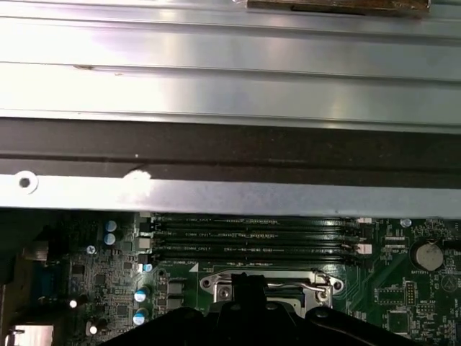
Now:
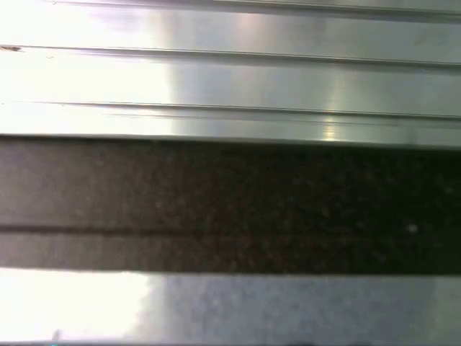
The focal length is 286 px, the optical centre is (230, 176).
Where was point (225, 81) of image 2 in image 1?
[260, 96]
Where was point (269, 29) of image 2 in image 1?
[296, 52]
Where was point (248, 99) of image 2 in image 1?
[279, 111]
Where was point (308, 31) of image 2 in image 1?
[330, 53]
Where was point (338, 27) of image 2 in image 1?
[355, 49]
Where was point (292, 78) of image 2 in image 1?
[317, 93]
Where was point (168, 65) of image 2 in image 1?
[210, 82]
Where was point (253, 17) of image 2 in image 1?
[283, 41]
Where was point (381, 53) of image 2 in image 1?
[392, 72]
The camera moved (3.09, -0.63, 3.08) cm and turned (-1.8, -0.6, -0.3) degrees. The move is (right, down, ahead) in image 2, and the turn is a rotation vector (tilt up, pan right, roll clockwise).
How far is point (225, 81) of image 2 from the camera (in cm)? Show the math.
In image 1: (260, 96)
Lens distortion: small
Corrected for the turn = (260, 96) rotated by (1.8, 0.6, 0.3) degrees = (264, 86)
Parallax in x = 264 − 225 = 39 px
Pixels from centre = 264 − 230 = 34 px
Depth = (focal length × move right − pixels from centre × move ahead) ÷ parallax = (286 × 3.09 − 34 × 3.08) ÷ 39 = (883.74 − 104.72) ÷ 39 = 779.02 ÷ 39 = 20.0 cm
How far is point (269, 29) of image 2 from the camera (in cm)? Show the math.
In image 1: (296, 52)
Lens distortion: small
Corrected for the turn = (296, 52) rotated by (1.8, 0.6, 0.3) degrees = (301, 41)
Parallax in x = 301 − 269 = 32 px
Pixels from centre = 301 − 230 = 71 px
Depth = (focal length × move right − pixels from centre × move ahead) ÷ parallax = (286 × 3.09 − 71 × 3.08) ÷ 32 = (883.74 − 218.68) ÷ 32 = 665.06 ÷ 32 = 20.8 cm
